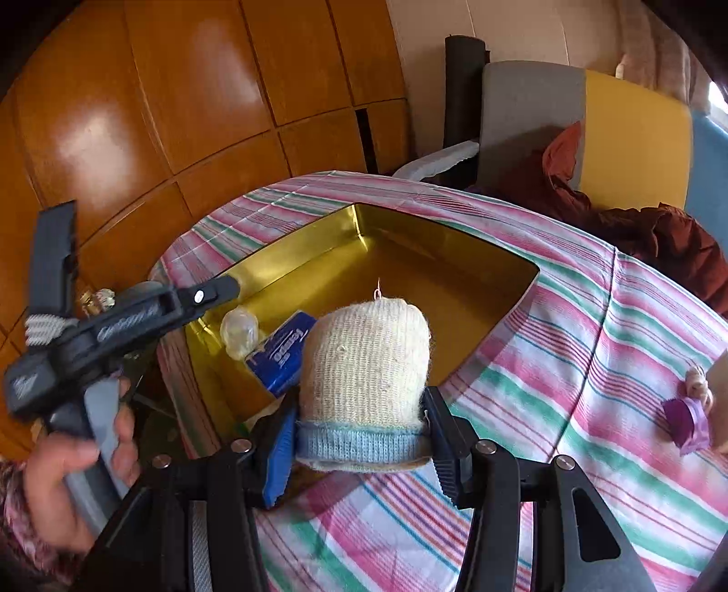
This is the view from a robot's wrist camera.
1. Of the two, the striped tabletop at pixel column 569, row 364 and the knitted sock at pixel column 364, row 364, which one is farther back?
striped tabletop
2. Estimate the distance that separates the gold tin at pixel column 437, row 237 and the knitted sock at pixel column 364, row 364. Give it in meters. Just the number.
0.237
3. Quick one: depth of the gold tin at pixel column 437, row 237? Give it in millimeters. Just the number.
295
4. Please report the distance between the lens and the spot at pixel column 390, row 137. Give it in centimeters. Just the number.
110.5
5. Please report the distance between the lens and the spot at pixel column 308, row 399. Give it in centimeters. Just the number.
10.0
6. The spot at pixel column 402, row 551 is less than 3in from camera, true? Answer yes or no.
no
